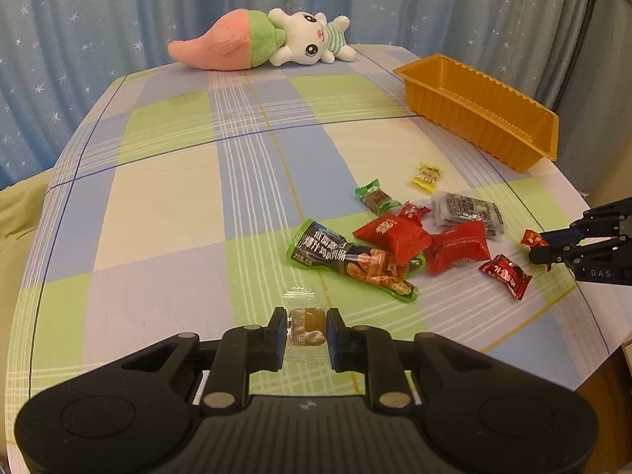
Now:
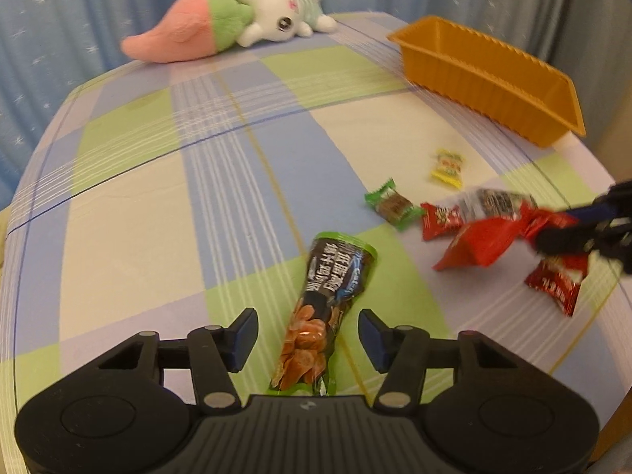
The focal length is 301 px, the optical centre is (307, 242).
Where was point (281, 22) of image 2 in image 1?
[308, 48]
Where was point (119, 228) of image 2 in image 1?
[160, 193]
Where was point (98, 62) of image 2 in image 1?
[142, 59]
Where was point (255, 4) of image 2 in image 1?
[289, 29]
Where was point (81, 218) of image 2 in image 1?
[125, 182]
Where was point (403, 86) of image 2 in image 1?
[403, 112]
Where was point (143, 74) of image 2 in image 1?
[184, 76]
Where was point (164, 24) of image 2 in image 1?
[209, 36]
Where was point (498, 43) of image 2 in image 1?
[494, 82]
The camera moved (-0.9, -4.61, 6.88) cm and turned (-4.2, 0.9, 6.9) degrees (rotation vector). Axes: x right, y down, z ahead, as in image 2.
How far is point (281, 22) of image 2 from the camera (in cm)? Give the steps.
In image 1: (308, 48)
Lens distortion: too large to triangulate
Depth ≈ 40.6 cm
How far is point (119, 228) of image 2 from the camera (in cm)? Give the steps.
In image 1: (160, 193)
Lens distortion: too large to triangulate
Depth ≈ 23.7 cm
